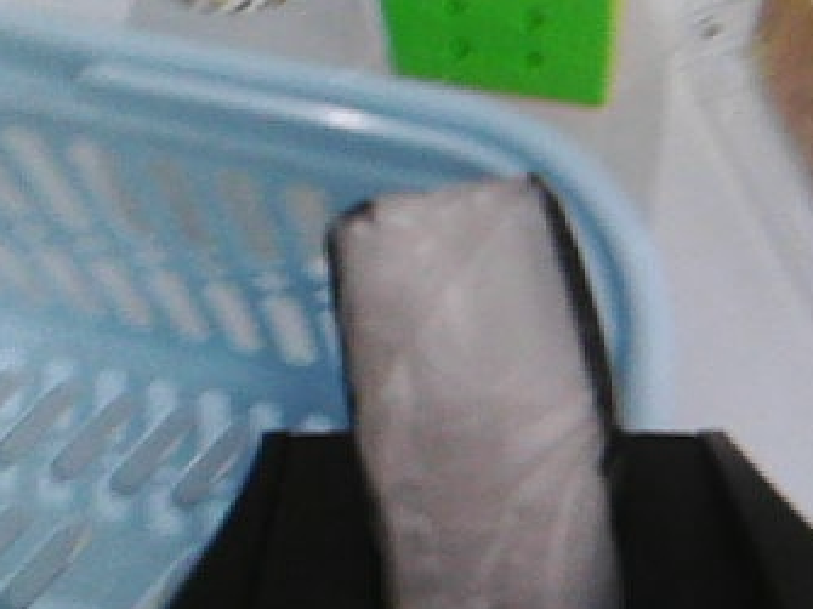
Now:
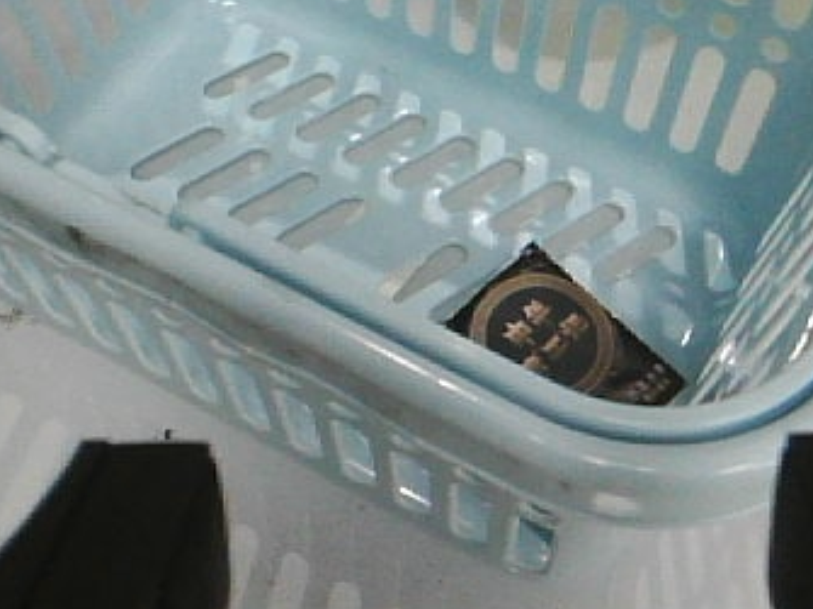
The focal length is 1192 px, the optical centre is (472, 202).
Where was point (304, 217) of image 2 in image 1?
[23, 562]
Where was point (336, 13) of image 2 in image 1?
[0, 306]
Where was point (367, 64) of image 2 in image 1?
[54, 348]
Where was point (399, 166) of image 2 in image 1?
[114, 470]
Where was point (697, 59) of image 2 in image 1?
hidden
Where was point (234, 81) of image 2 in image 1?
out of view
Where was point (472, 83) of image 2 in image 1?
[170, 350]
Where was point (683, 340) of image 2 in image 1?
hidden
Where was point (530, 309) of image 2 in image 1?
out of view
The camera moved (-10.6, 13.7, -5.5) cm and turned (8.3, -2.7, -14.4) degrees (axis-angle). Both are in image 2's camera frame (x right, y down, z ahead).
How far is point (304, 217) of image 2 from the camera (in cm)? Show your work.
Same point in image 1: (23, 562)
Lens distortion: small
Without the rotation = (23, 562) rotated by (-8.3, 2.7, 14.4) degrees = (-33, 627)
Disparity in y = 627 - 217 = 410 px
Pixels from centre = 627 - 202 = 425 px
Depth = (focal length * move down - pixels from centre * move ahead) / disparity = (1192 * 13.7 - 425 * (-5.5)) / 410 = (16330.4 - (-2337.5)) / 410 = 18667.9 / 410 = 45.5 cm
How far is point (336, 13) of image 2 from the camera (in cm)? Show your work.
Same point in image 1: (0, 306)
Lens distortion: small
Without the rotation = (0, 306) rotated by (-8.3, 2.7, 14.4) degrees = (24, 363)
Disparity in y = 363 - 13 = 350 px
Pixels from centre = 363 - 202 = 161 px
Depth = (focal length * move down - pixels from centre * move ahead) / disparity = (1192 * 13.7 - 161 * (-5.5)) / 350 = (16330.4 - (-885.5)) / 350 = 17215.9 / 350 = 49.2 cm
